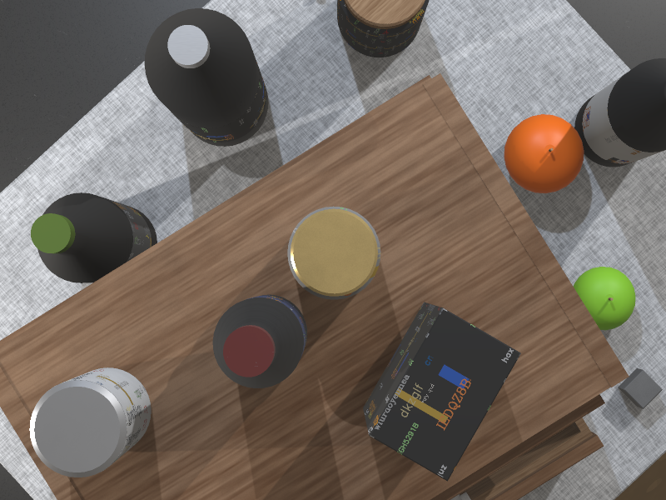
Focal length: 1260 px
what depth is the block at pixel [640, 388] at
Give it in centimetres. Format: JSON
=> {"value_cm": 121.7}
pixel [591, 147] further from lens than pixel [41, 457]
Format: JSON
=> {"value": true}
Guess how far the bottle at pixel [207, 76] is from the lens. Give it in centimetres. Format: JSON
=> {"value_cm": 97.4}
Compared to the jar at pixel [334, 252], how much farther from the lens is pixel [566, 180]? Give it in centimetres. Format: JSON
=> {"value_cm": 31.2}
hey which is further back, pixel [390, 67] or pixel [217, 106]
Format: JSON
=> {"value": "pixel [390, 67]"}
Next: pixel [434, 29] or pixel [156, 322], which is closer to the camera? Format: JSON
=> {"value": "pixel [156, 322]"}
